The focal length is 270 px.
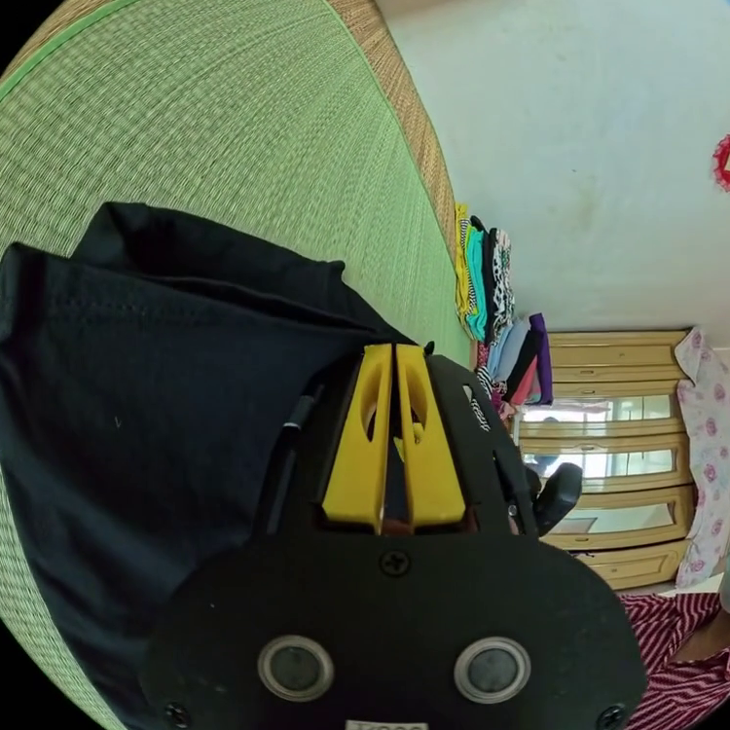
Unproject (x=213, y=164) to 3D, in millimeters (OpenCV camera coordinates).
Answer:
(-112, -139, 148)

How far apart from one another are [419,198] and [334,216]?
37.1cm

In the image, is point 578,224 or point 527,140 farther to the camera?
point 578,224

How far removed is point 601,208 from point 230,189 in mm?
1268

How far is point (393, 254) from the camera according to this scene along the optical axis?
1.395 feet

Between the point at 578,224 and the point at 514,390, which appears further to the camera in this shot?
the point at 514,390

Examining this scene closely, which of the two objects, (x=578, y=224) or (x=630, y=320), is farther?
(x=630, y=320)

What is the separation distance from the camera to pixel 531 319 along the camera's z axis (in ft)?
4.987

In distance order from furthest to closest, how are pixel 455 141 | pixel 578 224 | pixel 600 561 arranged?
pixel 600 561, pixel 578 224, pixel 455 141

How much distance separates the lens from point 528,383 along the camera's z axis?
1510 millimetres

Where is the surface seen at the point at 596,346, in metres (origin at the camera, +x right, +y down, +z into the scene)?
(1.805, -0.143, 1.655)

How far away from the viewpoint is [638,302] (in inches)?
47.38

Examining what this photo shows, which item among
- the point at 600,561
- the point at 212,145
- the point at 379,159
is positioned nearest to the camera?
the point at 212,145

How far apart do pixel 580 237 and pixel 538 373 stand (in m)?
0.890

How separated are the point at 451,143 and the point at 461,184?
18.3 cm

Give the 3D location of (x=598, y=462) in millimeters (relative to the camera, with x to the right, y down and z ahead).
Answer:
(1721, 755, 1491)

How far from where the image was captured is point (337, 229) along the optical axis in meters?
0.289

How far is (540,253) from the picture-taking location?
3.578 ft

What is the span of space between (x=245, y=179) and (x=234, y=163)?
0.017m

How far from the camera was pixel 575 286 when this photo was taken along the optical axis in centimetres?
126.2

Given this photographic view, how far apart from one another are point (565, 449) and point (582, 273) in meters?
1.284

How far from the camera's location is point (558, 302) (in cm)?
147.2

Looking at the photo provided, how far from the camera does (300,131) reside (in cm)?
21.6
